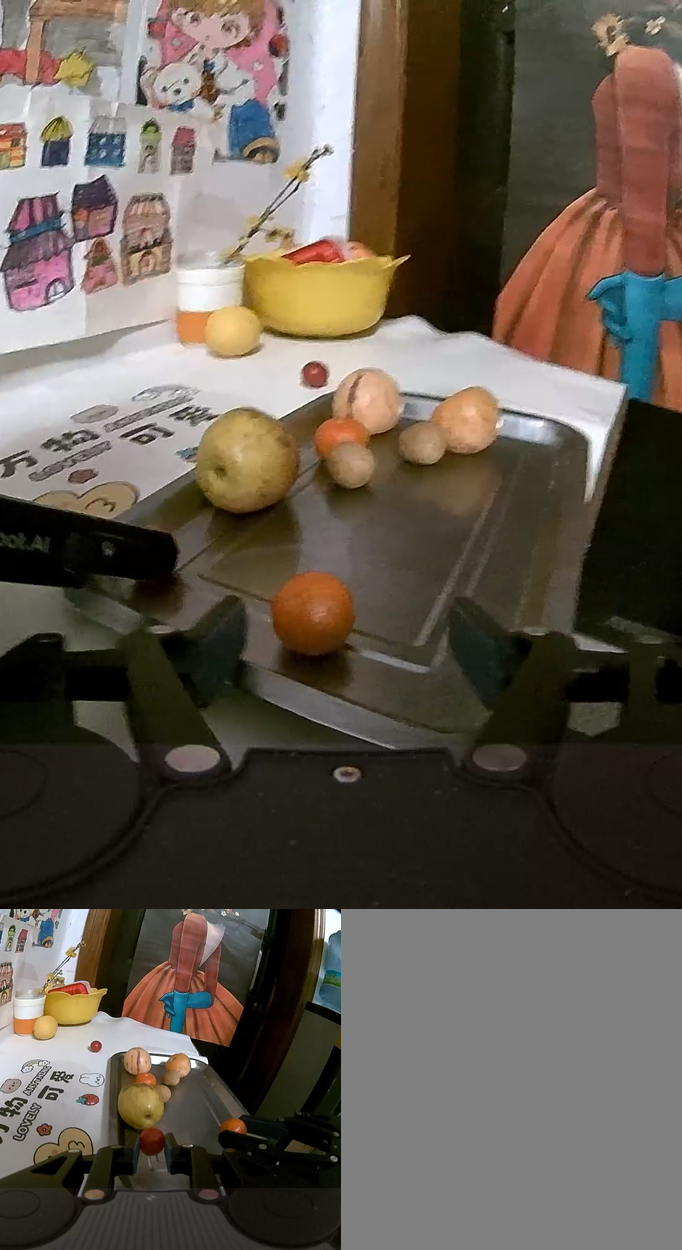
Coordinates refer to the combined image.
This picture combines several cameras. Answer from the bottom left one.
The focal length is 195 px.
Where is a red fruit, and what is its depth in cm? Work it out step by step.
Position in the image: (151, 1141)
Opposite edges: (151, 1128), (151, 1156)
Apparent span = 1156 - 1128 = 28 px
True span ≈ 2.2 cm
Distance from the camera = focal length · true span / apparent span = 195 · 2.2 / 28 = 15.3 cm
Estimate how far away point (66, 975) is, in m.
0.555
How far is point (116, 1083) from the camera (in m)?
0.298
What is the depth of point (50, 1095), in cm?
24.4
